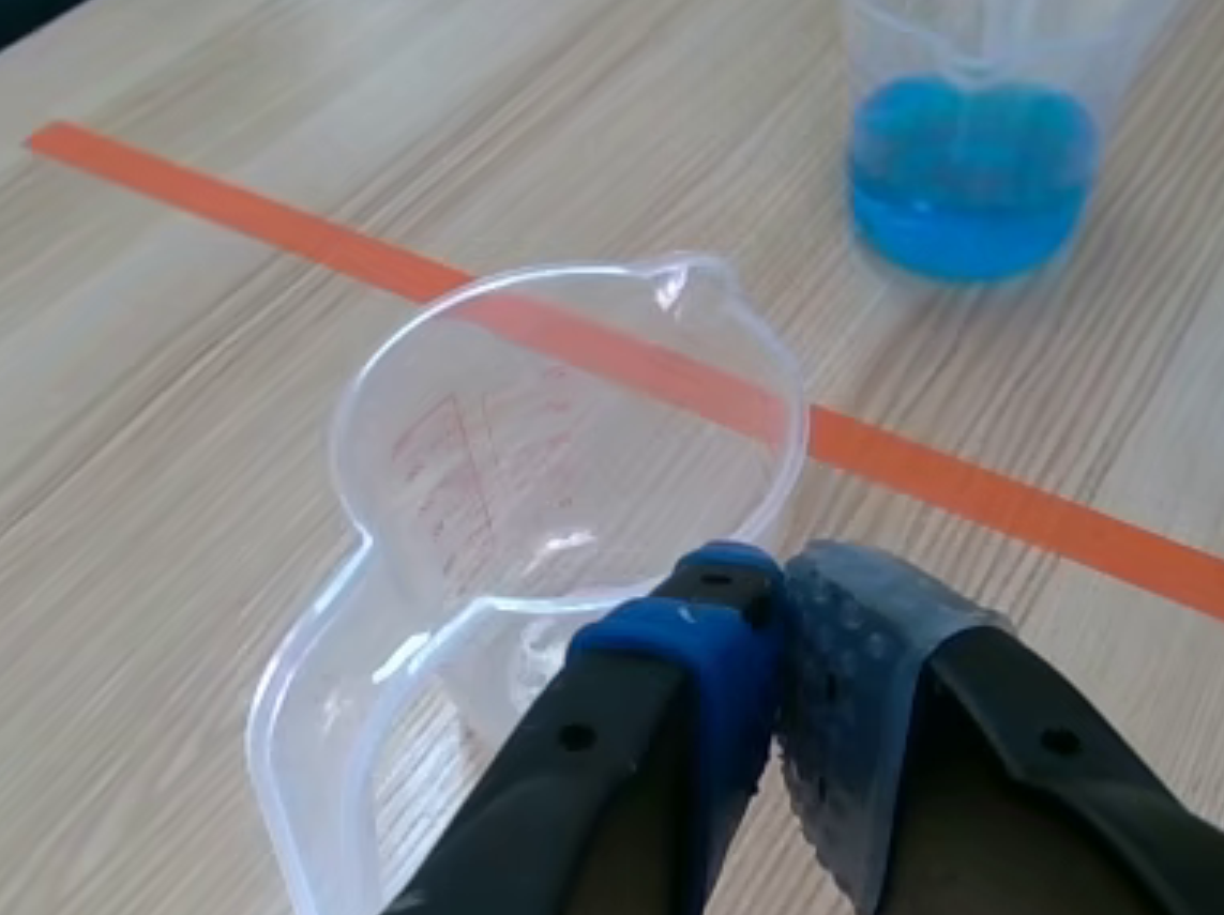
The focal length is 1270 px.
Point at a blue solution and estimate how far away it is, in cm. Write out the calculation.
Position in the image: (965, 178)
Edges: (851, 172), (1088, 189)
Apparent size = √((1088 - 851)² + (189 - 172)²) = 238 px
Physical size ≈ 7.2 cm
Depth = focal length × physical size / apparent size = 1270 × 7.2 / 238 = 38.4 cm
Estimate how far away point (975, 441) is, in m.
0.36
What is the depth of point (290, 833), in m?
0.23
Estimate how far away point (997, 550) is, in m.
0.34
